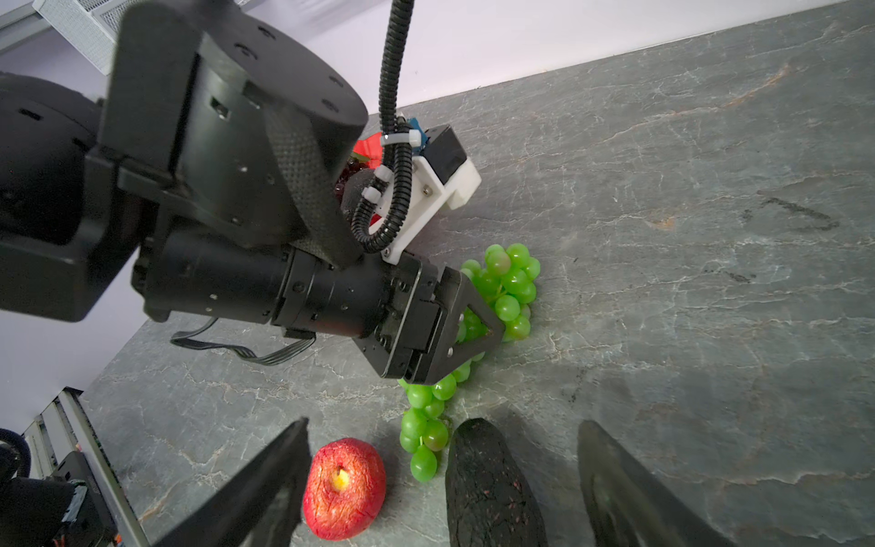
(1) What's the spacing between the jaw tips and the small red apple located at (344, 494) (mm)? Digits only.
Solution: 150
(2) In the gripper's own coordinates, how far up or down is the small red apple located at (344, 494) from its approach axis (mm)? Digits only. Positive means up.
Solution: -126
